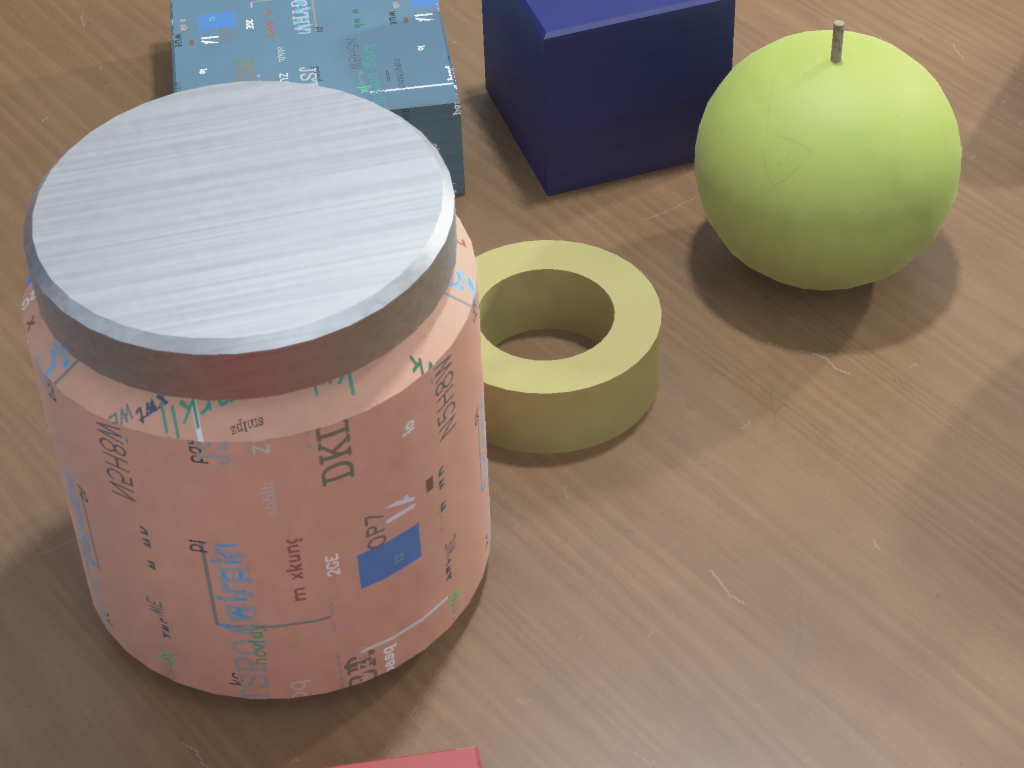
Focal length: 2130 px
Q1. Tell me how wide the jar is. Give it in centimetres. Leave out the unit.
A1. 8

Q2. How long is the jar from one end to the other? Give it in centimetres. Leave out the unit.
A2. 12

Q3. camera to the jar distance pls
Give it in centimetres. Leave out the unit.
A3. 38

